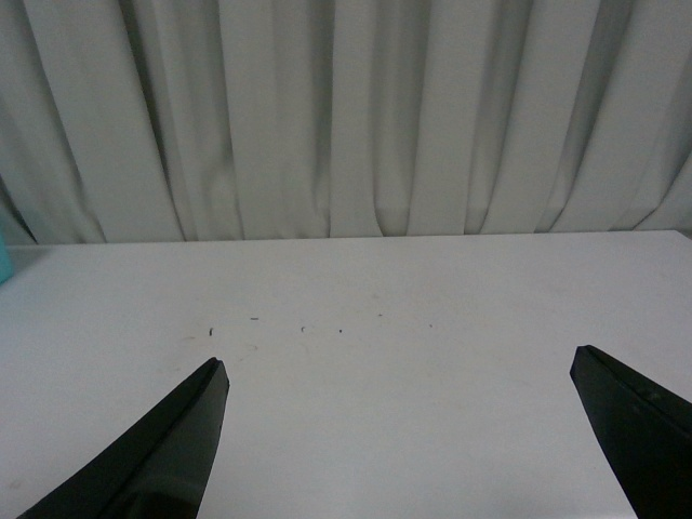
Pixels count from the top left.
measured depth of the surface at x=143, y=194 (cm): 62.0
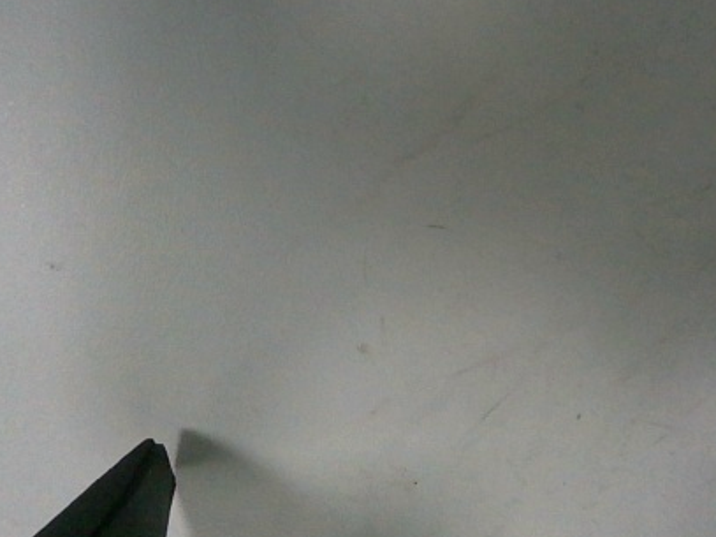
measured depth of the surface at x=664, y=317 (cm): 9.9
